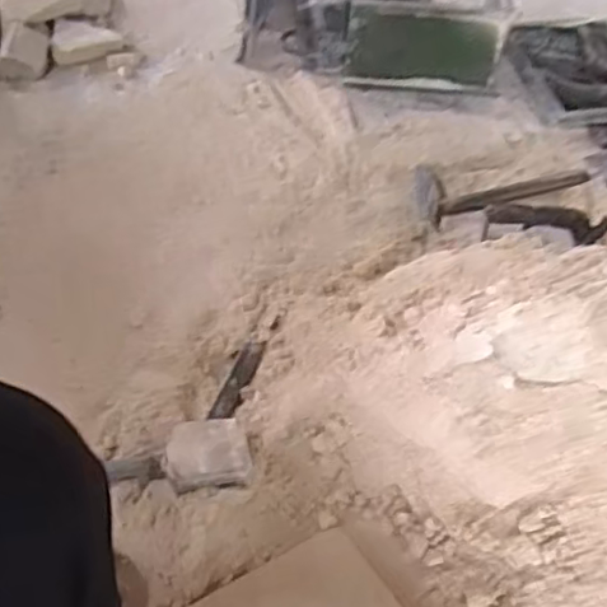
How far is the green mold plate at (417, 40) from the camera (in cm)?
107.8
